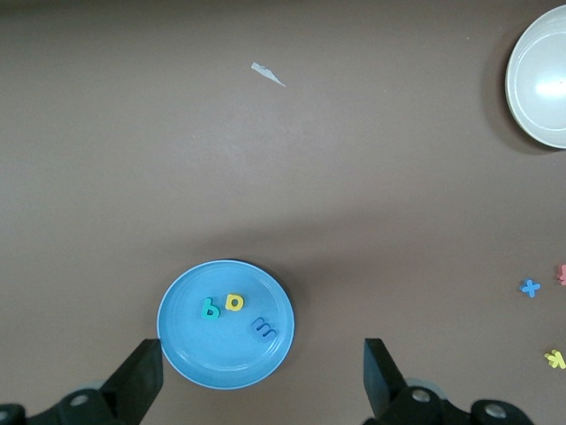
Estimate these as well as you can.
Operator: Report the depth value at the spot at pixel [411, 214]. Measure in metres. Leave out the unit.
Robot: 0.517
Operator: Report the depth value at the spot at pixel [142, 89]. Measure in metres. Leave out the unit.
Robot: 0.475
Operator: Report the depth value at the spot at pixel [114, 112]. Measure in metres. Leave out the unit.
Robot: 0.476
Operator: Report the depth value at the spot at pixel [360, 135]. Measure in metres. Leave out the unit.
Robot: 0.499
Operator: Report the depth value at the spot at pixel [523, 201]. Measure in metres. Leave out the unit.
Robot: 0.525
Operator: Report the depth value at the spot at pixel [521, 81]. Measure in metres. Leave out the unit.
Robot: 0.498
Operator: Can you tell how far the spot at pixel [196, 346] is from the camera, in metres? Leave out the unit.
Robot: 0.515
